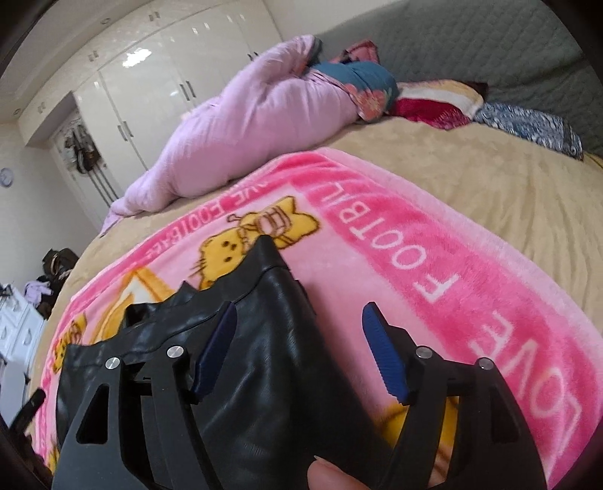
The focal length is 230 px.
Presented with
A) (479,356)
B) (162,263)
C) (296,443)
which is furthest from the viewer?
(162,263)

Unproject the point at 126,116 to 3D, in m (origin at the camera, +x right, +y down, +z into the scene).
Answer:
(-1.805, -1.370, 1.611)

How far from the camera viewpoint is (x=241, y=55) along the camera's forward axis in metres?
1.771

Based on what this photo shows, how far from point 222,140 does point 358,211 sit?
46.2 centimetres

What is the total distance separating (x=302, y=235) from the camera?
1.041ft

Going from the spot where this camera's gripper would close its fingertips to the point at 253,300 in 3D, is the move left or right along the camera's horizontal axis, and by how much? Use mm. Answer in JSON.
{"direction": "left", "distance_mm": 37}

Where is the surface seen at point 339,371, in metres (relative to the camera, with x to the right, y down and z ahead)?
(0.025, 0.078, 0.129)

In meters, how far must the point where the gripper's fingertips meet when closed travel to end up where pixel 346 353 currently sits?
0.078

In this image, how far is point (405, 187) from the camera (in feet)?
1.036

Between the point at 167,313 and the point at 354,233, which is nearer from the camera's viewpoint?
the point at 167,313

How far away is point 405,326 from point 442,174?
30.0cm

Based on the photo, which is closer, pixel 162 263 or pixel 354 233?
pixel 354 233

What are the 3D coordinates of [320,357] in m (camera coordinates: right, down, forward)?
(0.013, 0.068, 0.132)

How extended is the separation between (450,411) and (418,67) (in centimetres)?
120.2

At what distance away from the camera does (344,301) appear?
21.5cm

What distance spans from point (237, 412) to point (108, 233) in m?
1.494

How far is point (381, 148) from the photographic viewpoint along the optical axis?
519 millimetres

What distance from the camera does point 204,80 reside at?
5.867ft

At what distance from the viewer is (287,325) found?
5.84 inches

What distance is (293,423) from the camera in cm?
10.2

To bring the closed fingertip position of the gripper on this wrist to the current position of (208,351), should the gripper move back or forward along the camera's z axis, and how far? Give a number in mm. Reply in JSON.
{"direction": "back", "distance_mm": 50}

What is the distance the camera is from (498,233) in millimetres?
203

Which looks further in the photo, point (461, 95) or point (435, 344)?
point (461, 95)

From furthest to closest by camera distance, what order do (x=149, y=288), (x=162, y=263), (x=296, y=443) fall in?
(x=162, y=263), (x=149, y=288), (x=296, y=443)

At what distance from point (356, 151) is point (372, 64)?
472mm

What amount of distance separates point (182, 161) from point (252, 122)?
0.802 ft

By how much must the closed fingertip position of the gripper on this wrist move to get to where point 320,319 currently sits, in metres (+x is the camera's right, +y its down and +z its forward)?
(0.019, 0.031, 0.080)
